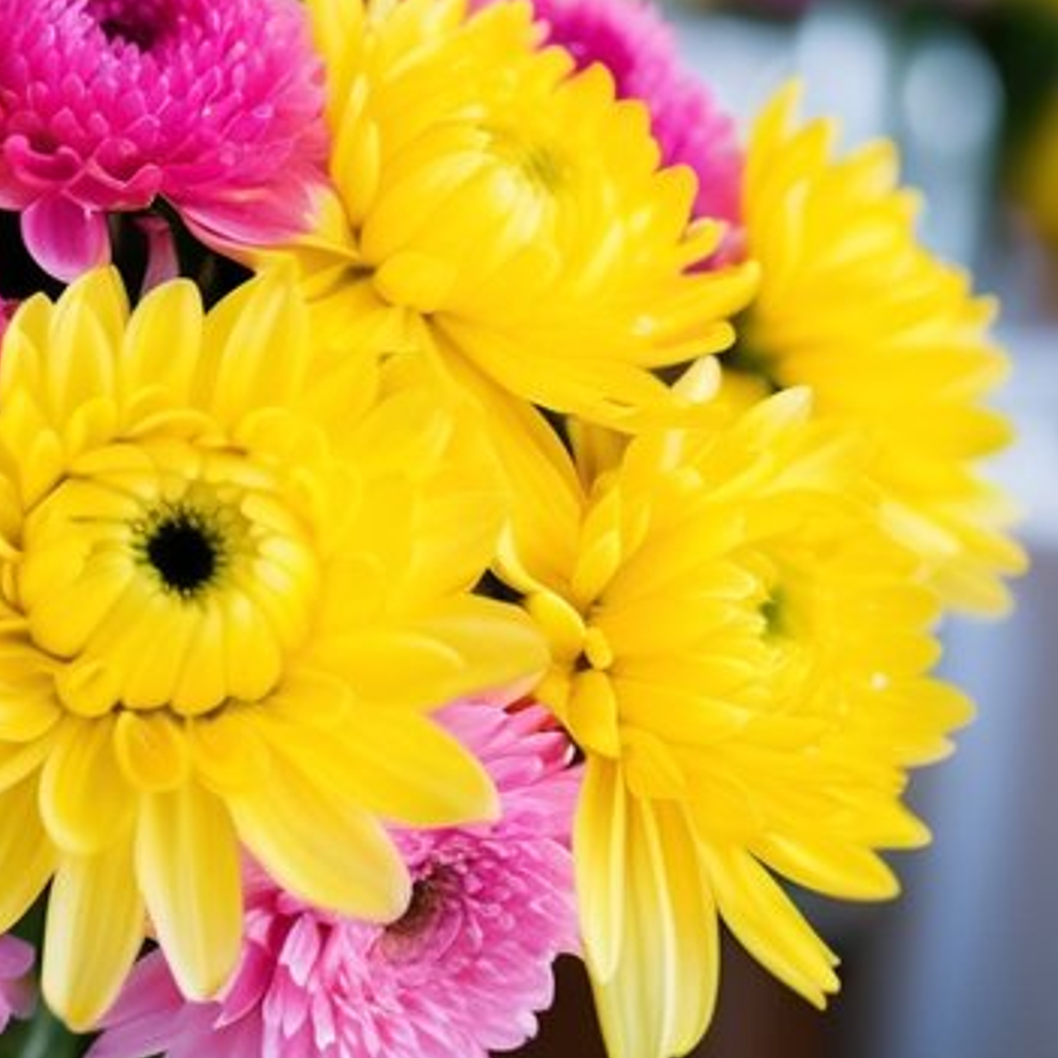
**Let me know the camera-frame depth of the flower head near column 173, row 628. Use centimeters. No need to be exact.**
72 centimeters.

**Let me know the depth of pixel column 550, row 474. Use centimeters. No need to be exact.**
77 centimeters.

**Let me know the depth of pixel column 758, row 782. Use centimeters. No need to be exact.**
77 centimeters.

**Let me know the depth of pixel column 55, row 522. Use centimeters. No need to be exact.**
72 centimeters.

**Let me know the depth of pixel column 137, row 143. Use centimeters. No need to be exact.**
76 centimeters.

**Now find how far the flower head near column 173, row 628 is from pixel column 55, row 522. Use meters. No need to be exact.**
0.02 meters.

